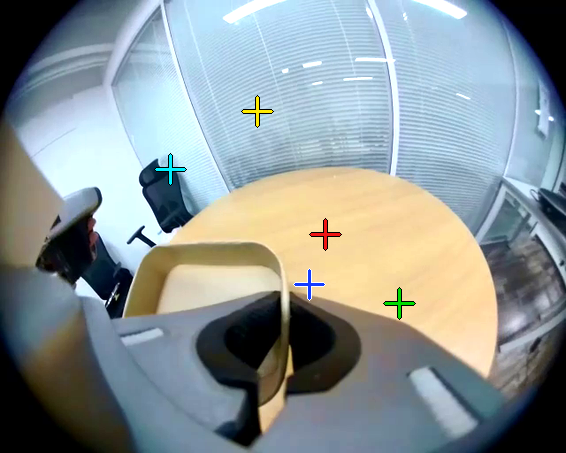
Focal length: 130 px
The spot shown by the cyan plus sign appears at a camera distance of 90 cm.
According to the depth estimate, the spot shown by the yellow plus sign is 58 cm from the camera.
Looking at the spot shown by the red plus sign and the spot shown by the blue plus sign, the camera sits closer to the spot shown by the blue plus sign.
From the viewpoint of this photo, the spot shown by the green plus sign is 15 cm away.
